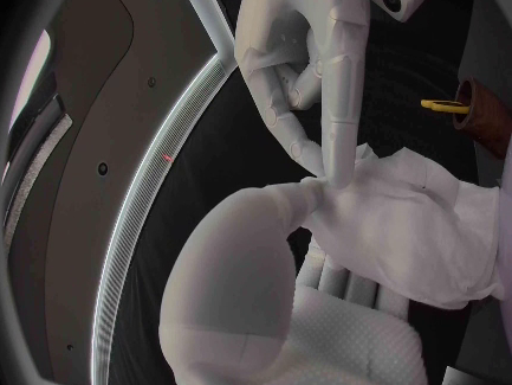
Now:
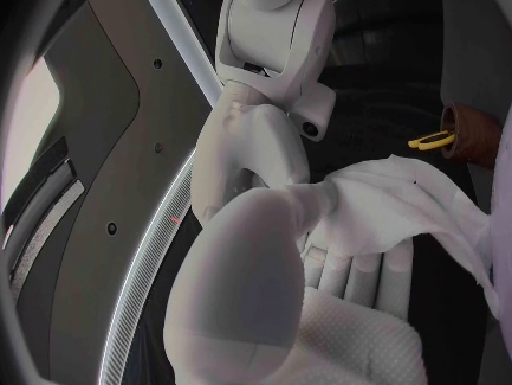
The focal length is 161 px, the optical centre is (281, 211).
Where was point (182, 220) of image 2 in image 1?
[175, 158]
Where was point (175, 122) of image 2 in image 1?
[171, 55]
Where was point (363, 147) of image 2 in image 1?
[370, 103]
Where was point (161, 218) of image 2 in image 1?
[153, 156]
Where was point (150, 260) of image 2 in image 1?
[142, 199]
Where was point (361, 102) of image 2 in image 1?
[373, 58]
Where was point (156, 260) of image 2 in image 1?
[148, 199]
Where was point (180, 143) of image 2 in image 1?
[175, 78]
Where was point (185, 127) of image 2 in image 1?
[181, 60]
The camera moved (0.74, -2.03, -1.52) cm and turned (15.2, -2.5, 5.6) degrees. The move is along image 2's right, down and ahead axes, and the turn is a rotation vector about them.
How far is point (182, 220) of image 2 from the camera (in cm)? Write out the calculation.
Same point in image 1: (175, 158)
Lens distortion: too large to triangulate
Depth ≈ 119.0 cm
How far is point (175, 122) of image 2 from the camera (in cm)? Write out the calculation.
Same point in image 1: (171, 55)
Lens distortion: too large to triangulate
Depth ≈ 106.0 cm
